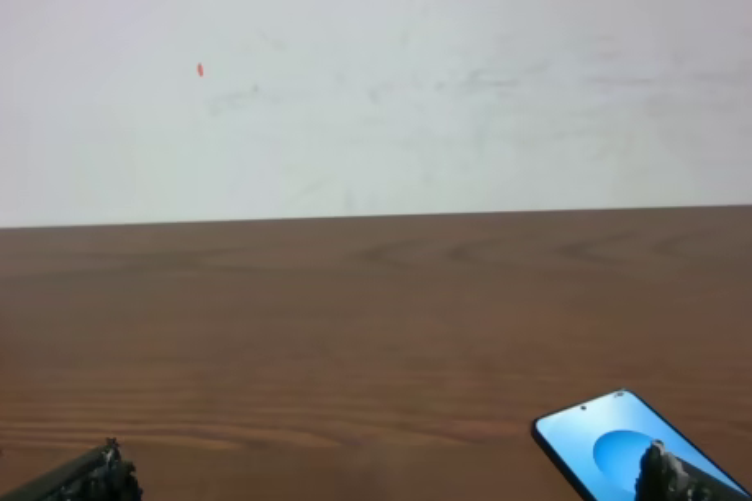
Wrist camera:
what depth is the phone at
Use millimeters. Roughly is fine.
approximately 310 millimetres

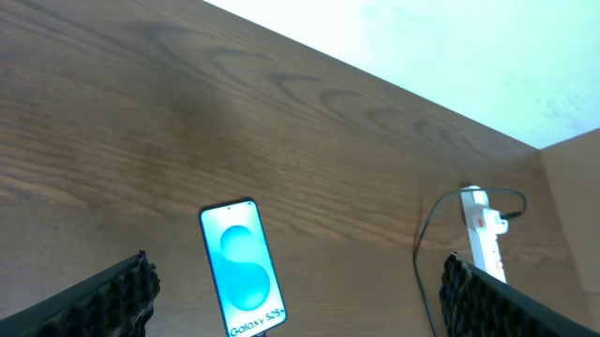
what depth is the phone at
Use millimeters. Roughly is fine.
approximately 367 millimetres

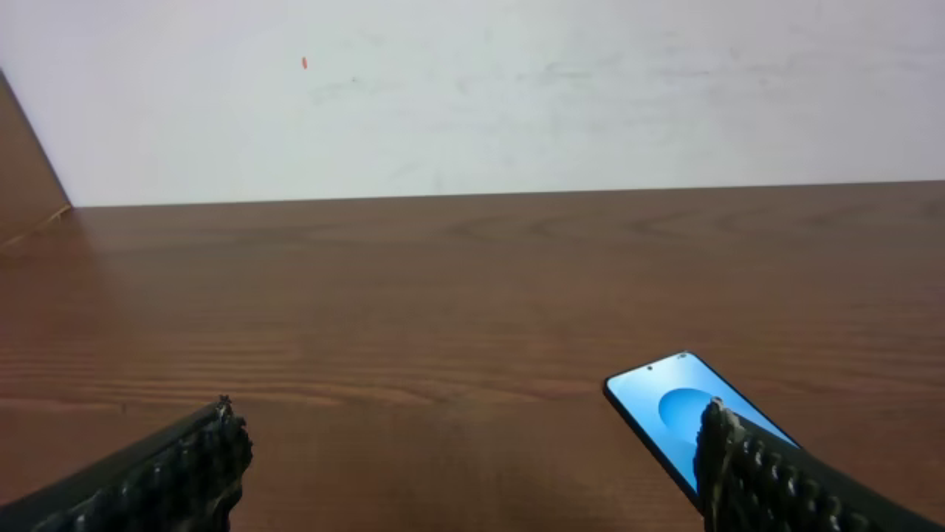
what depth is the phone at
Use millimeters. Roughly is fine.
approximately 310 millimetres

